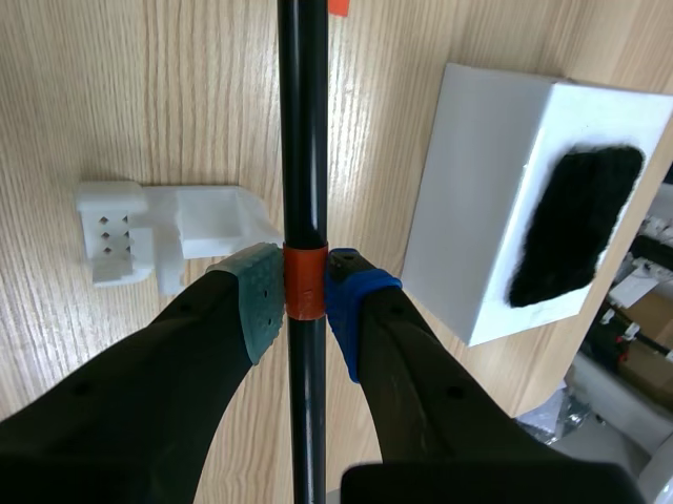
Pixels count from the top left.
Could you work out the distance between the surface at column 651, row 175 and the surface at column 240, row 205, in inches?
Just about 16.5 in.

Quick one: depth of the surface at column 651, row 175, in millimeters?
The depth is 412 mm.

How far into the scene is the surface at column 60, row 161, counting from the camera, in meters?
Close to 0.182 m.

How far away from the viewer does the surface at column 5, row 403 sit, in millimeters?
That's 224 mm.

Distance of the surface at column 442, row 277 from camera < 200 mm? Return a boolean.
False

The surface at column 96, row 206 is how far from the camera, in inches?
Looks like 6.8 in.

